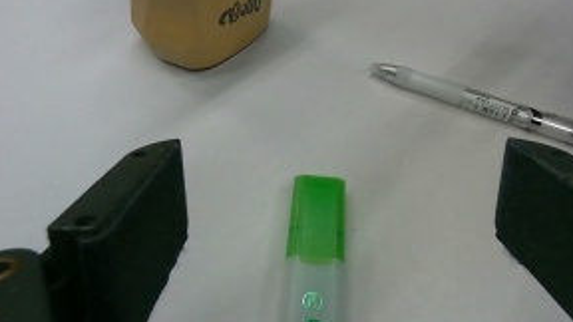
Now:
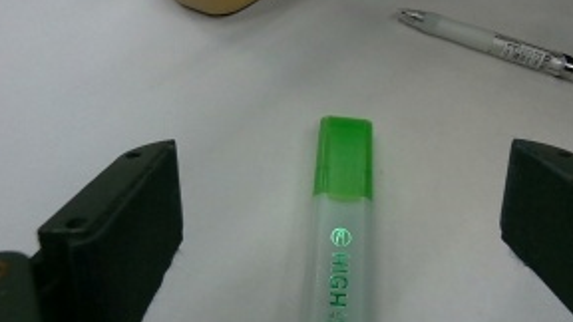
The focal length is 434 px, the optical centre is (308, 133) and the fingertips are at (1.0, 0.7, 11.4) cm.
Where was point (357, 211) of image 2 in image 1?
[328, 274]
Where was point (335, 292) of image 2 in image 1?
out of view
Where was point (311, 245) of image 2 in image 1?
[283, 307]
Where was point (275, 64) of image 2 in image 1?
[252, 120]
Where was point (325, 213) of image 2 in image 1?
[297, 276]
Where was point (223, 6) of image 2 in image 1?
[202, 62]
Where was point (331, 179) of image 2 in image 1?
[303, 241]
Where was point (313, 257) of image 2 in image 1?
[284, 321]
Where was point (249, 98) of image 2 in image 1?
[226, 154]
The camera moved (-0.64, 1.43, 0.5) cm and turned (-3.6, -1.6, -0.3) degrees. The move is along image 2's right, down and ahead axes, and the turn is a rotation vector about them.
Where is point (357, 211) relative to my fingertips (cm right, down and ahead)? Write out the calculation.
Same point in image 1: (328, 274)
Lens distortion: small
With the camera's turn undone = (328, 274) rotated by (3.6, 1.6, 0.3) degrees = (339, 245)
Shift in y = 245 - 211 = 34 px
Pixels from centre = 245 - 133 = 112 px
Depth = (focal length * move down - pixels from centre * move ahead) / shift = (434 * 1.43 - 112 * 0.5) / 34 = (620.62 - 56) / 34 = 564.62 / 34 = 16.6 cm
Right of the camera = (x - centre x) * depth / focal length = (357 - 308) * 16.6 / 434 = 1.9 cm
Down from the camera = (y - centre y) * depth / focal length = (211 - 133) * 16.6 / 434 = 3.0 cm
Offset = (right, down, depth) - fingertips = (1.9, 3.0, 16.6) - (1.0, 0.7, 11.4) = (0.9, 2.3, 5.2) cm
Between the fingers? no
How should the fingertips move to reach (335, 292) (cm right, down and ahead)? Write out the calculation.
Same point in image 1: out of view, so can't triangulate
Depth by eye: about 15.0 cm
Right of the camera = (x - centre x) * depth / focal length = (335 - 308) * 15.0 / 434 = 0.9 cm
Down from the camera = (y - centre y) * depth / focal length = (292 - 133) * 15.0 / 434 = 5.5 cm
Offset = (right, down, depth) - fingertips = (0.9, 5.5, 15.0) - (1.0, 0.7, 11.4) = (-0.1, 4.8, 3.6) cm
Between the fingers? no
